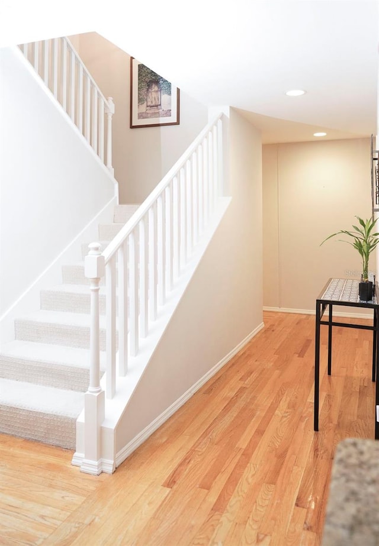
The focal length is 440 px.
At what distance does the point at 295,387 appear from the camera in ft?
11.0

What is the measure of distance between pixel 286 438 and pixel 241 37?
2.29 metres

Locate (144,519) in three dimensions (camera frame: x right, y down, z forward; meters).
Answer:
(-0.19, 1.03, 1.83)

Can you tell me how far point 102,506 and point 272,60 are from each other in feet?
8.71

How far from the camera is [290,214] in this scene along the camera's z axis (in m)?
6.00

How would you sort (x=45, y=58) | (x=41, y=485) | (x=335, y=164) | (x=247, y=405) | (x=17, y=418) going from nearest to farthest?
1. (x=41, y=485)
2. (x=17, y=418)
3. (x=247, y=405)
4. (x=45, y=58)
5. (x=335, y=164)

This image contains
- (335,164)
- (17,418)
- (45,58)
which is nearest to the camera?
(17,418)

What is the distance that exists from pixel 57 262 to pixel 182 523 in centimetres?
241

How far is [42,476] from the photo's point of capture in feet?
7.00

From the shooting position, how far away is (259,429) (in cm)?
267

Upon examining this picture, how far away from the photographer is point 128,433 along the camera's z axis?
2.35 m

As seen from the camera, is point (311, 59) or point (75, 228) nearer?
point (311, 59)

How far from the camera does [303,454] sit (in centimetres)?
237

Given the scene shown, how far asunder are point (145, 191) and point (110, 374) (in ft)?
10.9

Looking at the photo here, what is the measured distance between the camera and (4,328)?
315 cm

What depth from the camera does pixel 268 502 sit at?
195 centimetres

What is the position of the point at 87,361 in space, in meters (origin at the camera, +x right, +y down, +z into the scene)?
(-0.64, 0.56, 2.77)

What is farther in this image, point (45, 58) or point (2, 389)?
point (45, 58)

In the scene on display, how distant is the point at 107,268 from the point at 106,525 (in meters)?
1.17

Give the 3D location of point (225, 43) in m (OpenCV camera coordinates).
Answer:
(0.21, -1.31, 2.49)

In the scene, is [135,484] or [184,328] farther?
[184,328]

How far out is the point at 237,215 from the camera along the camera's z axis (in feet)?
13.8

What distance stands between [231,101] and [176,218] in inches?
51.7
